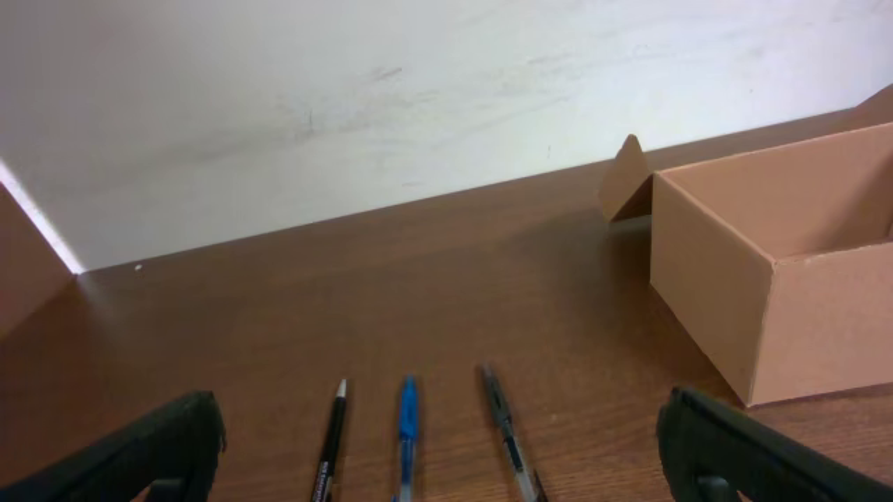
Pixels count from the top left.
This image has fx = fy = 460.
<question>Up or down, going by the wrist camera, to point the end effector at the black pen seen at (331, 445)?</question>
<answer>down</answer>
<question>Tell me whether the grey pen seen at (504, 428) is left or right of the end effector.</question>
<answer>right</answer>
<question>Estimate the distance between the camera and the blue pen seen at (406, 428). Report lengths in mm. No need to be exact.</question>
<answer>289 millimeters</answer>
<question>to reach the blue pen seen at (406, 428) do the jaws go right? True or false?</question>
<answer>false</answer>
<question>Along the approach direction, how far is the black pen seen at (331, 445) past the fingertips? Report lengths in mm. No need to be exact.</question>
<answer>139 millimeters</answer>
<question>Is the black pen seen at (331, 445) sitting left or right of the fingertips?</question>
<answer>left</answer>
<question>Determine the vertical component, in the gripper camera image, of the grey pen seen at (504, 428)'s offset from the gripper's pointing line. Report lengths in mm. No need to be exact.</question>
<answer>down by 150 millimeters</answer>
